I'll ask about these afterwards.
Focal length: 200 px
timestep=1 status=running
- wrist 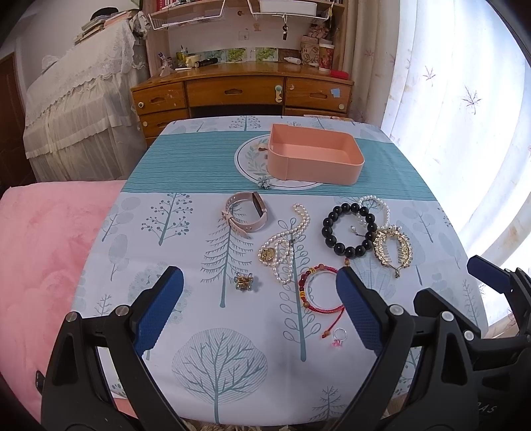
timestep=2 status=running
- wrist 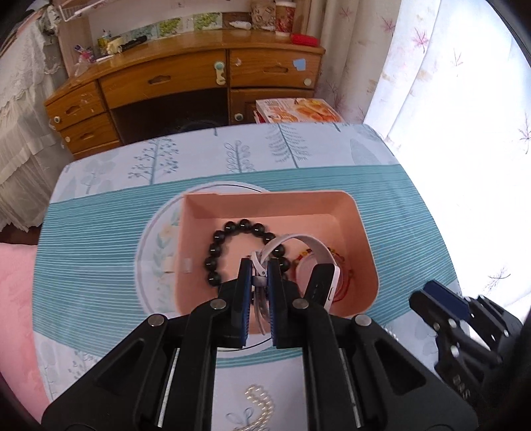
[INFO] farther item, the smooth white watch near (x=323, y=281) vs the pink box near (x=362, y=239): The pink box
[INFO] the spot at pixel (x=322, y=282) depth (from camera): 13.0 centimeters
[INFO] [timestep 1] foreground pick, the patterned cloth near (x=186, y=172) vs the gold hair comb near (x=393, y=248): The gold hair comb
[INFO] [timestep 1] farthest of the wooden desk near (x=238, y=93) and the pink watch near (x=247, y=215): The wooden desk
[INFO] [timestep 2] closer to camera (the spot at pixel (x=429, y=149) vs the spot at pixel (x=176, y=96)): The spot at pixel (x=429, y=149)
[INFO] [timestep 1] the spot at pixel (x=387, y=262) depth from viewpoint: 23.7 centimeters
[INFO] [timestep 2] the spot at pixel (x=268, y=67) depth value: 59.9 centimeters
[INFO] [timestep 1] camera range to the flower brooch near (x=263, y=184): 33.8 centimeters
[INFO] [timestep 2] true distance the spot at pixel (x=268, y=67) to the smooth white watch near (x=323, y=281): 72.5 centimeters
